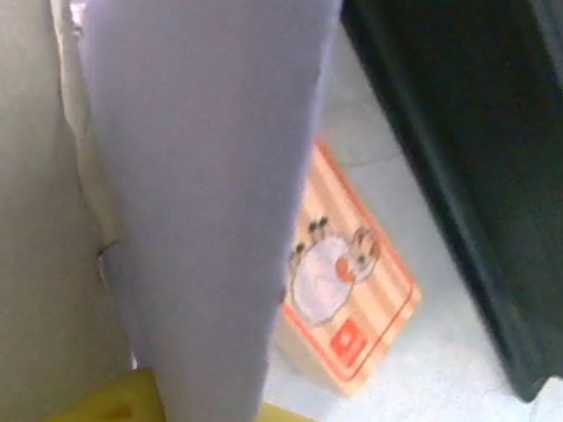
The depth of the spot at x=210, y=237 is 64 millimetres.
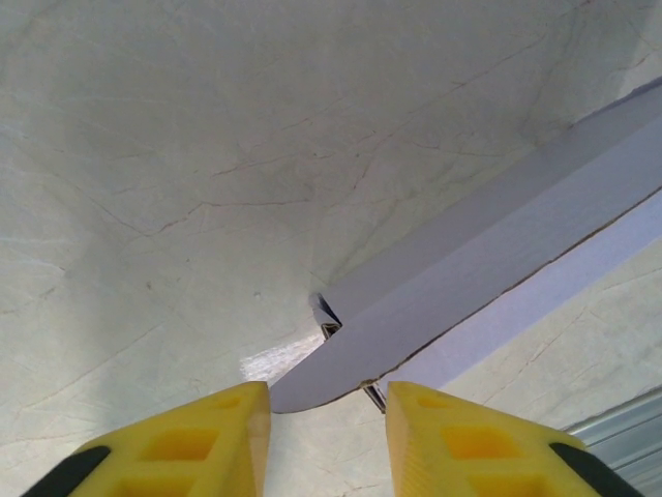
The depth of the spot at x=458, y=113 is 243 millimetres.
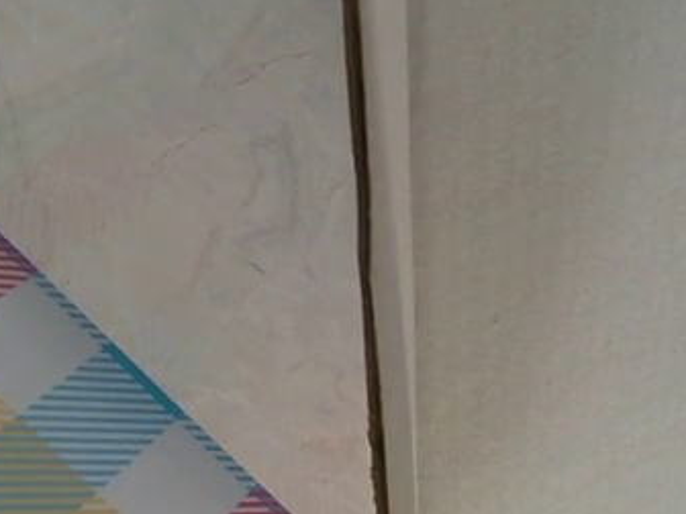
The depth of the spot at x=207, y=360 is 552 millimetres.
